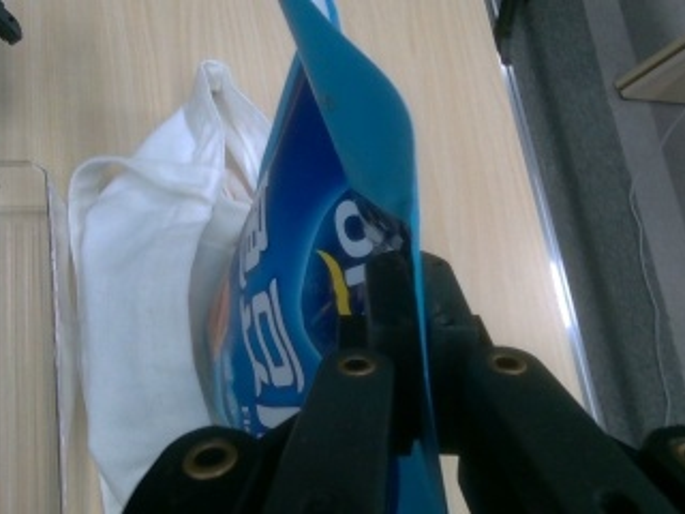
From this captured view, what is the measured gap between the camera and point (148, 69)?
403 mm

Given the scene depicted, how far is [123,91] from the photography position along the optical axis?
15.39 inches

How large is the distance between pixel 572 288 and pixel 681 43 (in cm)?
72.1

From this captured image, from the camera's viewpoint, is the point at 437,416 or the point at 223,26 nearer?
the point at 437,416

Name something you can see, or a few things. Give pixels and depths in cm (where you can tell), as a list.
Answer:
- white cloth (135, 300): 26.2 cm
- pouch (275, 322)
- thin blue film (360, 129)

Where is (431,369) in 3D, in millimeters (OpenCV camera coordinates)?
(15, 19, 78)

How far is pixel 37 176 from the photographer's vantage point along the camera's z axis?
354 mm

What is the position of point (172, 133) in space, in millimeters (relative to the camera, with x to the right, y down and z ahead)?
(-129, -93, 357)

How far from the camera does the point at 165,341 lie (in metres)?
0.26

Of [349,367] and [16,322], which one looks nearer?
[349,367]

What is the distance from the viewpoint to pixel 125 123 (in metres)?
0.39

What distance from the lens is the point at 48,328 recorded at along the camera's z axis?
33.0 cm

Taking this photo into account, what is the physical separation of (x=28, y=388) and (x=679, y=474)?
14.57 inches

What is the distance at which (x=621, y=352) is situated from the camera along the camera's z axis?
1164 mm

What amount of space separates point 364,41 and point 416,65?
0.06 meters

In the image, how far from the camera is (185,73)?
0.41 meters

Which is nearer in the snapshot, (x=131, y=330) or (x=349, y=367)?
(x=349, y=367)

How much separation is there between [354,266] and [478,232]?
355 millimetres
